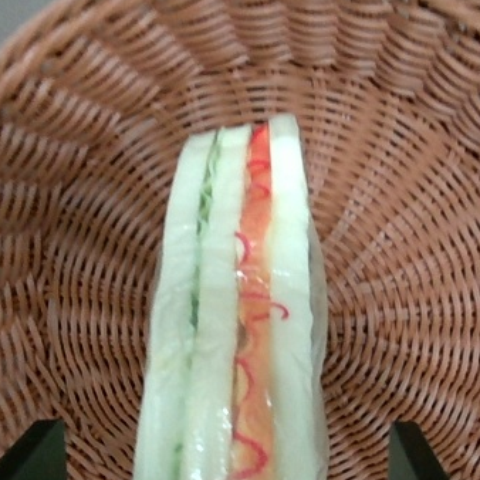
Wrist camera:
What would it take, sideways and vertically, for the arm to point at the sandwich seen at (235,360)?
Options: right: 0 centimetres; up: 2 centimetres | right: 0 centimetres; down: 2 centimetres
Answer:
right: 0 centimetres; up: 2 centimetres
